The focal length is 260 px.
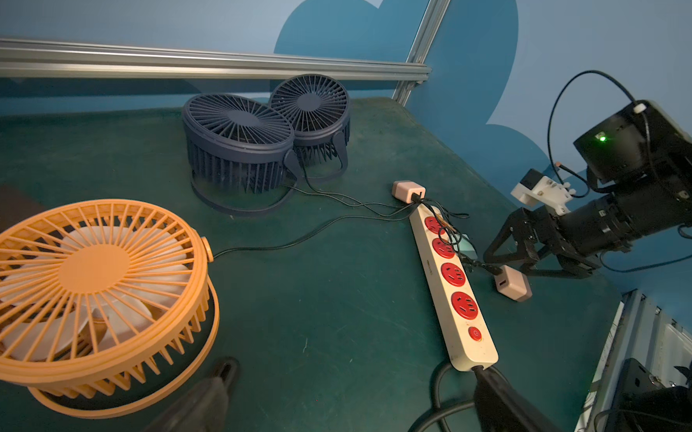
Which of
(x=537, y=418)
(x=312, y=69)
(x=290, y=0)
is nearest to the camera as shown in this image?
(x=537, y=418)

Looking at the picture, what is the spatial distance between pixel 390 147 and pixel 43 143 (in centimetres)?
51.7

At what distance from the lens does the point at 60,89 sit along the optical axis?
1.176 ft

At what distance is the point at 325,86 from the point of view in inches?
16.15

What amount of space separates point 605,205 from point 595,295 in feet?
0.93

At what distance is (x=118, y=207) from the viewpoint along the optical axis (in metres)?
0.20

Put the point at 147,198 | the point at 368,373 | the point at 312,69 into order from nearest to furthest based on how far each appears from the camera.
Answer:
the point at 368,373, the point at 147,198, the point at 312,69

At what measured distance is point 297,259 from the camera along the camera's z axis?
1.072ft

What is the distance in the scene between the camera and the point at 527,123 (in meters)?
0.56

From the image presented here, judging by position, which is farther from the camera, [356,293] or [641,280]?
[641,280]

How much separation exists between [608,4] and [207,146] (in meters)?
0.65

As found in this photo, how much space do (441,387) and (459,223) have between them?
0.874 ft

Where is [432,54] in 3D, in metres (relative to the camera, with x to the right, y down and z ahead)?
(0.218, -0.381, 0.673)

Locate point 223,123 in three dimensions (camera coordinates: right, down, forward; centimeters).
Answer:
(-13.6, -9.5, 29.7)

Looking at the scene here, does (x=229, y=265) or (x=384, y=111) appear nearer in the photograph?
(x=229, y=265)

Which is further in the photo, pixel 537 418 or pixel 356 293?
pixel 356 293

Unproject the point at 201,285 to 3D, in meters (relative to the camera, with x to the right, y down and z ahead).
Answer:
(-0.105, 0.048, 0.190)

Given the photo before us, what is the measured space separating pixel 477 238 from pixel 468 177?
17.1 centimetres

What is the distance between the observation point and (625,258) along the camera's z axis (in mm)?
489

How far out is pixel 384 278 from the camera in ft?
1.14

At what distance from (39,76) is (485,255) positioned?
605mm

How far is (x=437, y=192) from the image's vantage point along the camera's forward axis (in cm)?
50.5

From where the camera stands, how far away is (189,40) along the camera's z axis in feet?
1.40
